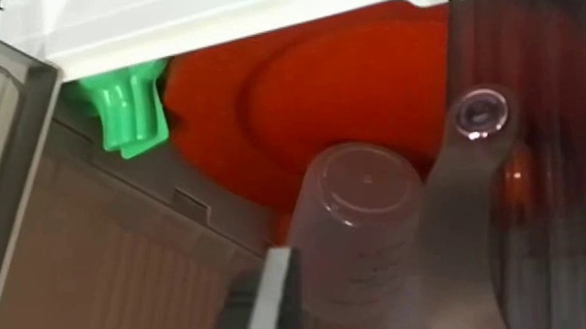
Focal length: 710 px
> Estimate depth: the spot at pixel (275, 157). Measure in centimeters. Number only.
46.9
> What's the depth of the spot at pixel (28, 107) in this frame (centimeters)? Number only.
35.1
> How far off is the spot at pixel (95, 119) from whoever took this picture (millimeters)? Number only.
404
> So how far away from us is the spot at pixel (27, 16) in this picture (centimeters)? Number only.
37.1
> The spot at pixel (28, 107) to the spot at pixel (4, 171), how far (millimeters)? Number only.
33
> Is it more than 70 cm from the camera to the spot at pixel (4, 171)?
no
